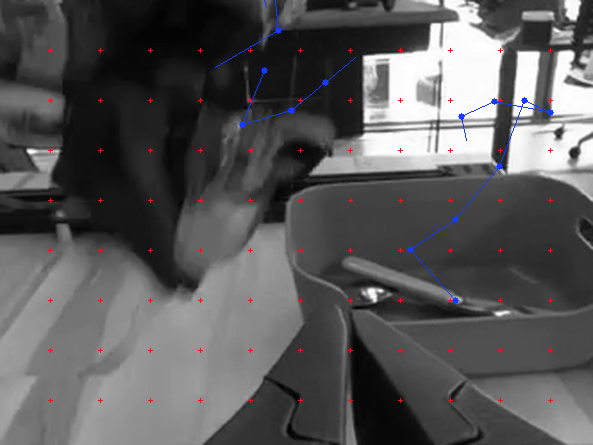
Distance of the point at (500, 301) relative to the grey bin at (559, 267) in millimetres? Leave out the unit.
47
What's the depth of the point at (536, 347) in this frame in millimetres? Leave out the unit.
333
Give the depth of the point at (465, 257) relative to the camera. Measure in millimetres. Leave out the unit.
450
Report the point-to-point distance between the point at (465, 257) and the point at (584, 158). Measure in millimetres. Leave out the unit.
3040
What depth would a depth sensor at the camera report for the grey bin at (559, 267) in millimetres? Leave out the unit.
409
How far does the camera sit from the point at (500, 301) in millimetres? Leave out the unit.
417
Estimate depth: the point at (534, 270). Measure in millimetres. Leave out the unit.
431
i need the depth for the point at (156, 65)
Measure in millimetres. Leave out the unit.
244
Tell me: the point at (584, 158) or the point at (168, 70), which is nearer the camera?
point at (168, 70)
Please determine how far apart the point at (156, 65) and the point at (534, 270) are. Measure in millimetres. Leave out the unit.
319
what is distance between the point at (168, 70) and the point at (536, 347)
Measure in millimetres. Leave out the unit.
253
